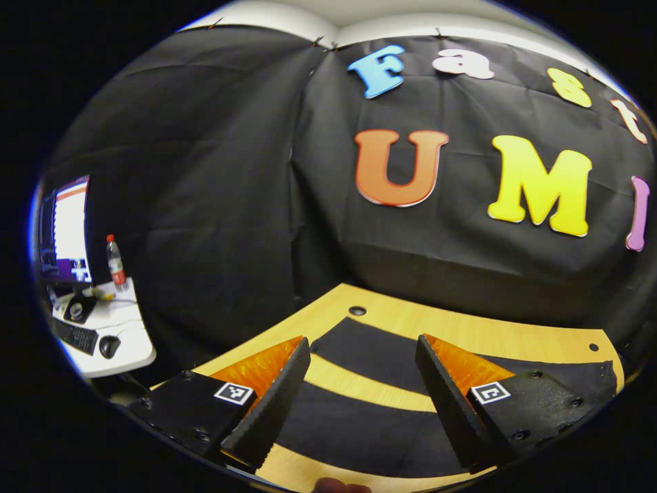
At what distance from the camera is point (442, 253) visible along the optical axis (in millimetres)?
579

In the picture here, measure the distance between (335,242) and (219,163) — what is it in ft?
1.755

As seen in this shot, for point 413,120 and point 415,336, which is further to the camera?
point 413,120

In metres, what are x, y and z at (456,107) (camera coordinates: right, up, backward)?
(0.381, 0.519, -0.479)

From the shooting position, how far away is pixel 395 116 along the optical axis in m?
0.610

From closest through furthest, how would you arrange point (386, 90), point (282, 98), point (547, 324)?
point (547, 324) < point (386, 90) < point (282, 98)

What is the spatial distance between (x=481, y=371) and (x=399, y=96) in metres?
0.867

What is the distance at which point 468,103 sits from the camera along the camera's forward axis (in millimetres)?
448

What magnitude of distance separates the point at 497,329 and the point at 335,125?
3.106 feet

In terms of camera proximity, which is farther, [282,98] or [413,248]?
[282,98]

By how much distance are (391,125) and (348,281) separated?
65.9 cm

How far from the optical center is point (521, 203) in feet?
1.405

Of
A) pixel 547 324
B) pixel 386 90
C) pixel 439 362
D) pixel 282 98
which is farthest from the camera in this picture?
pixel 282 98

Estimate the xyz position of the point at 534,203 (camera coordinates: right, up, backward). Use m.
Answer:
(0.571, 0.148, -0.404)

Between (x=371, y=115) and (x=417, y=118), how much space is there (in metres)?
0.173

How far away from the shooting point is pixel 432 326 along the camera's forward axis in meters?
0.481

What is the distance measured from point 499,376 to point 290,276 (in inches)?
33.32

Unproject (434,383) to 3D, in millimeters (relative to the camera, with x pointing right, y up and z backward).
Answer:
(52, -84, -85)

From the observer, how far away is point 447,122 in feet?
1.685

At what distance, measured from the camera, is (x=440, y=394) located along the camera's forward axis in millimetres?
73

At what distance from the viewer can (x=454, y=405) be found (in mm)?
55

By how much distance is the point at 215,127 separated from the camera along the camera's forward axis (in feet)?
1.931

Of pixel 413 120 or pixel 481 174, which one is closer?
pixel 481 174
